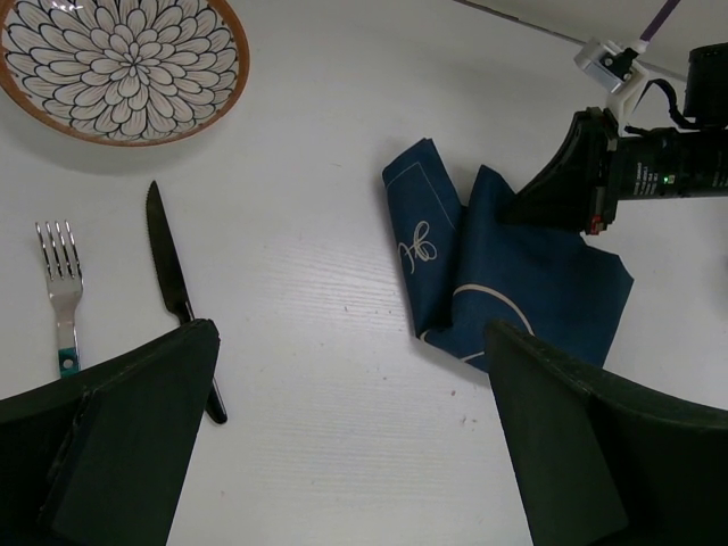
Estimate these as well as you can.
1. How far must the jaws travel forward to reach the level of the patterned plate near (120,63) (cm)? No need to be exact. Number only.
32
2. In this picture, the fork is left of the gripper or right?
left
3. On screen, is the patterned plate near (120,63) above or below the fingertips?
above
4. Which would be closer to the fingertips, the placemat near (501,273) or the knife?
knife
